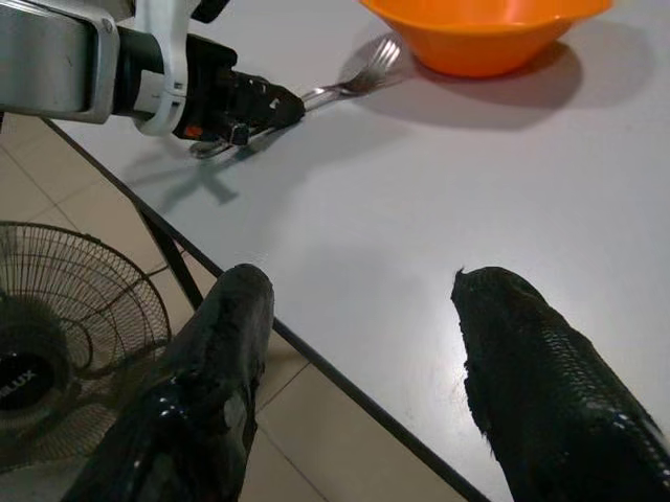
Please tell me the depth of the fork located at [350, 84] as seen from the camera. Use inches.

Approximately 13.1 in.

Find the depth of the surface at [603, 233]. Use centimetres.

Approximately 21.4 cm.

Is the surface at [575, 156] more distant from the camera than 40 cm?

Nope.

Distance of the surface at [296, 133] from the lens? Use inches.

Approximately 11.8 in.

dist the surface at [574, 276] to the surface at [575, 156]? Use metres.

Approximately 0.095 m.

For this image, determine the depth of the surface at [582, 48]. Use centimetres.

Approximately 34.0 cm.

